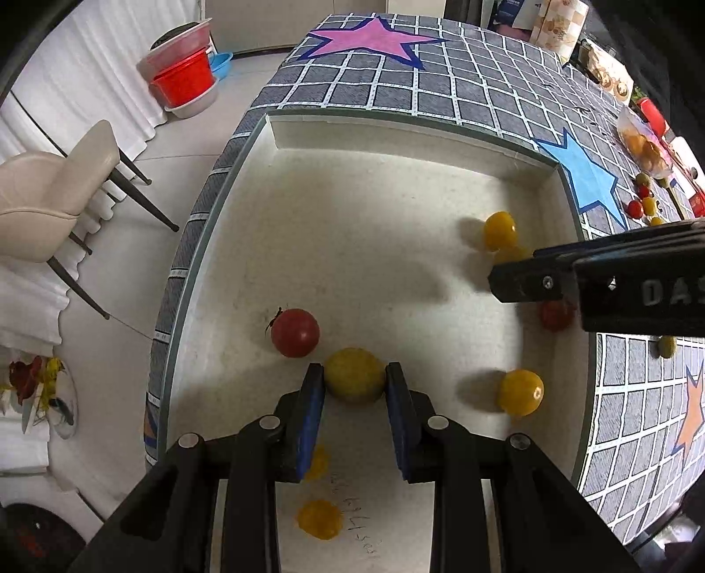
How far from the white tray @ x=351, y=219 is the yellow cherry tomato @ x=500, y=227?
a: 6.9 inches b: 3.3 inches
b
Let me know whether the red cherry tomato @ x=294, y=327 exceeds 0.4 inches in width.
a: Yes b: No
a
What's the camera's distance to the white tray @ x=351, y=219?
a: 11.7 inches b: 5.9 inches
b
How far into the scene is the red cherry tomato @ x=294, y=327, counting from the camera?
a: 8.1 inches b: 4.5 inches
b
